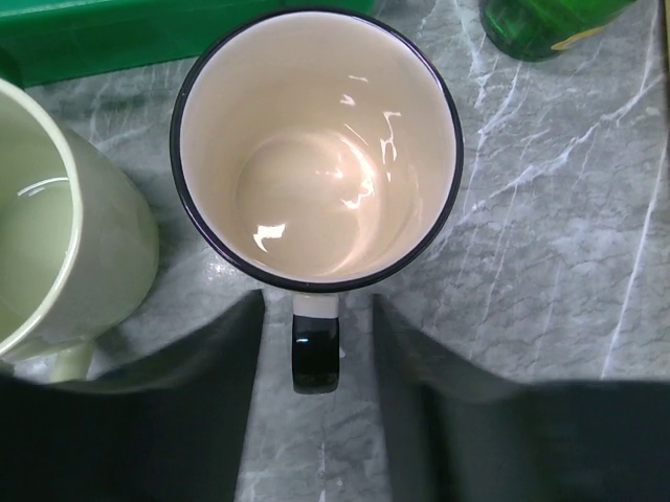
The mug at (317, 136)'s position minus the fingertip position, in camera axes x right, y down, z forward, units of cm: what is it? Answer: (-0.2, -7.4, 4.7)
